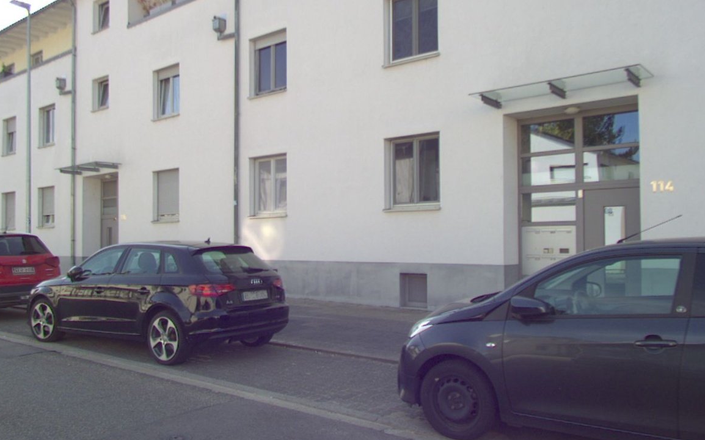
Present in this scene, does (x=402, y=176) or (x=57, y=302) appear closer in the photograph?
(x=57, y=302)

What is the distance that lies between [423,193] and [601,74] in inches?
139

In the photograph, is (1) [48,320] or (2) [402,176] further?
(2) [402,176]

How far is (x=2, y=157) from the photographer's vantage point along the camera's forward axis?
72.3ft

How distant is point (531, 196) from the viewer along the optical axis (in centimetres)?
1158

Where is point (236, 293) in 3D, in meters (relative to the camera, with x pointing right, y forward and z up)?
(-1.35, 6.97, -0.83)

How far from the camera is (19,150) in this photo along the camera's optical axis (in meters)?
21.2

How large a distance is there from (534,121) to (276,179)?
567 cm

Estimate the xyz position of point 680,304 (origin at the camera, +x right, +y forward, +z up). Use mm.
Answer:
(1964, 3861, -496)

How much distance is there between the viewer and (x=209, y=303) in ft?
22.0

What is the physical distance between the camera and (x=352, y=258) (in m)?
12.2

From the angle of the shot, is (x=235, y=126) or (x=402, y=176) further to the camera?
(x=235, y=126)

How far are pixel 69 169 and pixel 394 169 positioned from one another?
11705mm

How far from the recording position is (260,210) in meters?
14.0

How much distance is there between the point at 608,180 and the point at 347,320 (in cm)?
465

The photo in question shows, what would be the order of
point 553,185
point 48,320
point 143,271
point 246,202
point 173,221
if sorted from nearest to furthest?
point 143,271, point 48,320, point 553,185, point 246,202, point 173,221

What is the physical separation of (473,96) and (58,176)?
1466 cm

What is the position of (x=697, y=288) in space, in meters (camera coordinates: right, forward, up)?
(2.24, 4.20, -0.43)

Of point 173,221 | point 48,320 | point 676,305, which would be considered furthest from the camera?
point 173,221

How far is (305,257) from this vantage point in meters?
12.9

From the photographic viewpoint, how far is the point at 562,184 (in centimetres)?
1046

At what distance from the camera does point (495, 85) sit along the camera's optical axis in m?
10.5

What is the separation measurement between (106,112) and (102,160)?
1.43 meters
